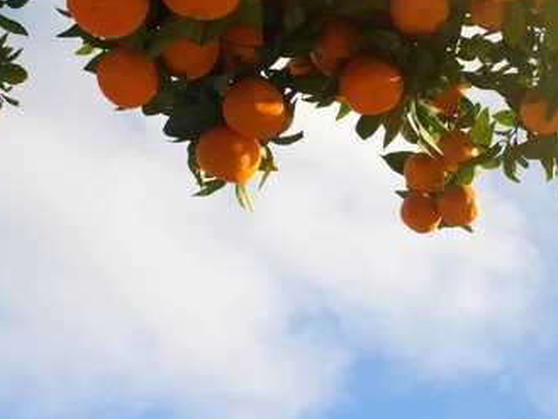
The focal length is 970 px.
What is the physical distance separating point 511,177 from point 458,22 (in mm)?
539

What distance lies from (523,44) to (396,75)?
0.35 m

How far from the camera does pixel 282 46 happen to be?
7.63 feet

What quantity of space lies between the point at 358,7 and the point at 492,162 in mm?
710

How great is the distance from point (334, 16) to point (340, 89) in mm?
176

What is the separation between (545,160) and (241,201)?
0.82 m

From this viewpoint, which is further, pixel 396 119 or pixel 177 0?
pixel 396 119

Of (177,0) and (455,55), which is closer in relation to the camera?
(177,0)

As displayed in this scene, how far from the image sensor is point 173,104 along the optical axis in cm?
245

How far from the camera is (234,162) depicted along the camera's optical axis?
237 centimetres

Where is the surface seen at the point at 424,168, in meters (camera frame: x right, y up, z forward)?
(0.44, 0.12, 2.88)

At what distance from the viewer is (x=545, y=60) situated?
7.78ft

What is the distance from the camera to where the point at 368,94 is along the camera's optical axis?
2.30 metres

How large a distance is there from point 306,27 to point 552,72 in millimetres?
615

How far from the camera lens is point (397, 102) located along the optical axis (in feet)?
8.10

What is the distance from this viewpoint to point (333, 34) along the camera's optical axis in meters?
2.34

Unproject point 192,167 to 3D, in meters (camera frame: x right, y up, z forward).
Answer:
(-0.23, 0.11, 2.55)

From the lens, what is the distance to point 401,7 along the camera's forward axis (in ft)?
7.41

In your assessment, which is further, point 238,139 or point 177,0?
point 238,139

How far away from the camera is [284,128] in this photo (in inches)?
99.8

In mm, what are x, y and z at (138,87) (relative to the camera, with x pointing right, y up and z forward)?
(-319, 278, 2231)
